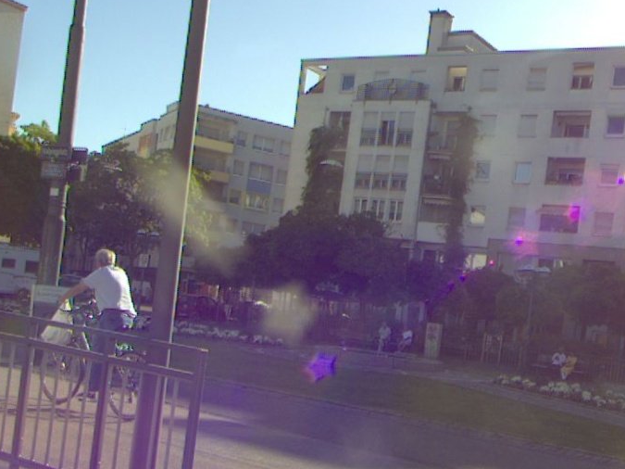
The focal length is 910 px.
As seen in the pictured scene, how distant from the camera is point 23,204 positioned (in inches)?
1964

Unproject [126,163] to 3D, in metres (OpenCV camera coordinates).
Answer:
(-15.94, -5.72, 82.02)

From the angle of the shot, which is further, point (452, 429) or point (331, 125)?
point (331, 125)

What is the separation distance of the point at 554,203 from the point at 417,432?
45.0 m

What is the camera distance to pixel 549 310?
34557 millimetres

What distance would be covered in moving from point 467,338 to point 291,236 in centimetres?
1143

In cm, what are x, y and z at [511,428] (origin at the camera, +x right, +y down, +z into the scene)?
(303, 282, 1344)

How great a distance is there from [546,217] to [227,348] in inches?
1461

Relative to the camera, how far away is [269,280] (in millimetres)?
50274

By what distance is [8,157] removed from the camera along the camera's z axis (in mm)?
50492

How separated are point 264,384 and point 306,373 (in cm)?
262

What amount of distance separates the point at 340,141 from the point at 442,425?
173ft

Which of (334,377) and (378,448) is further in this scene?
(334,377)

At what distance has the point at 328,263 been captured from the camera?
39.8 metres

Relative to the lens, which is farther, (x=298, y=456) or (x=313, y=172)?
(x=313, y=172)

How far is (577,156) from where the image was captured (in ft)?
179

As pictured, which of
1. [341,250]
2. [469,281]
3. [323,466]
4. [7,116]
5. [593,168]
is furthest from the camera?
[7,116]

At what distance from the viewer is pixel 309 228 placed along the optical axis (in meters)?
37.4

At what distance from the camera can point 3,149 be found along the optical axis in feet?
166

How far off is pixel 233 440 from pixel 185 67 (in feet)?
16.8

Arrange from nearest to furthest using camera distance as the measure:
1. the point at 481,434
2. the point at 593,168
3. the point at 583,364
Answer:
the point at 481,434 < the point at 583,364 < the point at 593,168

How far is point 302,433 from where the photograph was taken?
449 inches

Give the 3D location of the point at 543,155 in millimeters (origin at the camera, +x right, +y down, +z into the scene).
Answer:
(14235, -4665, 55815)
